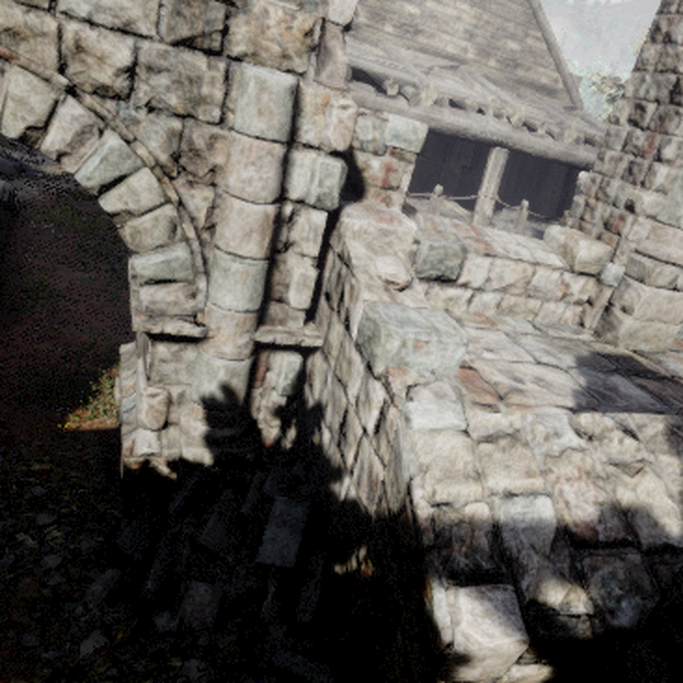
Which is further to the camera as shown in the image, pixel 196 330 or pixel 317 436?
pixel 317 436

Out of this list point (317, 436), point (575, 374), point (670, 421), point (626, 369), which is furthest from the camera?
point (626, 369)

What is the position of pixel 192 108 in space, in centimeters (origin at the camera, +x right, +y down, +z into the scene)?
(-121, -186, 511)

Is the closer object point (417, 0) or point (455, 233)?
point (455, 233)

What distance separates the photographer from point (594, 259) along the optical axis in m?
8.36

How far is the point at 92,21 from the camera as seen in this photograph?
466cm

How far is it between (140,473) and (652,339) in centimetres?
706

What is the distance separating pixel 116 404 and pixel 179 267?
301 cm

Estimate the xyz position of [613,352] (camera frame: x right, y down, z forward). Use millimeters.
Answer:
(3723, 189, 8117)

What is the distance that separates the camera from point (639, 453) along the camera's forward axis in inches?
125

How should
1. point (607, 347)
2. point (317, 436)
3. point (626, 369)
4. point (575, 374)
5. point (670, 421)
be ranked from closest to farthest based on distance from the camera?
point (670, 421)
point (317, 436)
point (575, 374)
point (626, 369)
point (607, 347)

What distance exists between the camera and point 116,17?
4702 millimetres

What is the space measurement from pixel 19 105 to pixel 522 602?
482 cm

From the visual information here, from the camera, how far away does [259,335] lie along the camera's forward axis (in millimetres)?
5913

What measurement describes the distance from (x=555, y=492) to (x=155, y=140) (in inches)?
164

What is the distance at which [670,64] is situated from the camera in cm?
790

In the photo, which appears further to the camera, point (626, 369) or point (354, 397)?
point (626, 369)

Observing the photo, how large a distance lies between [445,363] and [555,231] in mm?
4740

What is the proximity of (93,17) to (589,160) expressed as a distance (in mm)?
13353

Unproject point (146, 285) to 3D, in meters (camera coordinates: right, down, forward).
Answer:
(-1.79, -0.48, 5.57)

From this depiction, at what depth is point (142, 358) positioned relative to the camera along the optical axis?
21.5 ft

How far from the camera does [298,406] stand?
22.1 ft

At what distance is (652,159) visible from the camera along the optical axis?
797cm
